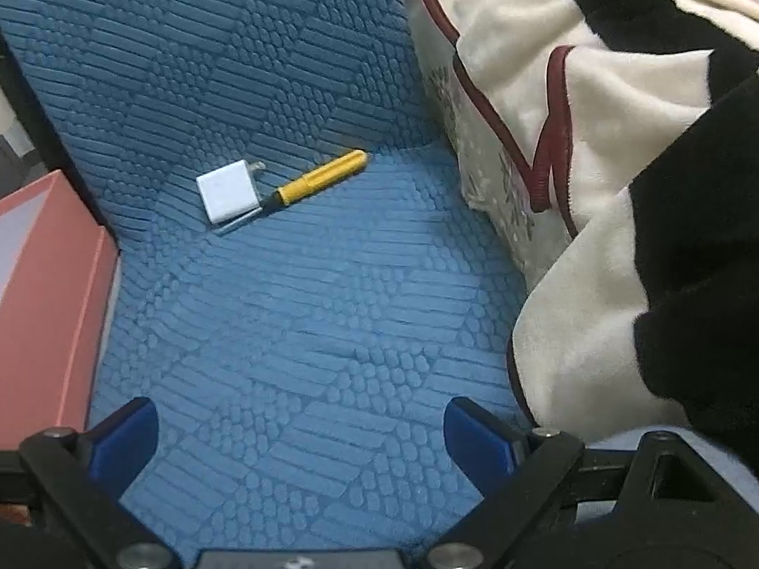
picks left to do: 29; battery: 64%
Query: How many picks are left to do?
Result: There are 29 picks left to do.
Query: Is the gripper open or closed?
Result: The gripper is open.
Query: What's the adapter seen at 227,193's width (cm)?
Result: 5.3
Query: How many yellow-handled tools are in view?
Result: There is one yellow-handled tool.
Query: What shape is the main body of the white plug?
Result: It is a boxy block with a roughly square face.
